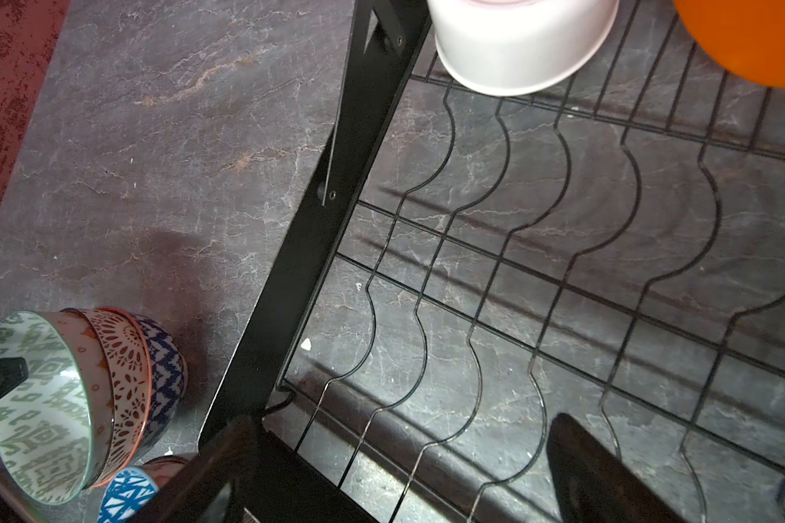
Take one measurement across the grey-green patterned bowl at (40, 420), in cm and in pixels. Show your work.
True size ≈ 12.0 cm
Edges: (10, 314), (66, 502)
Size in pixels = √((66 − 10)² + (502 − 314)²) = 196 px
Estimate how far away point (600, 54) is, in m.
0.212
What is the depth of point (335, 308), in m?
0.251
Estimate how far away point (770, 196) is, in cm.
17.3
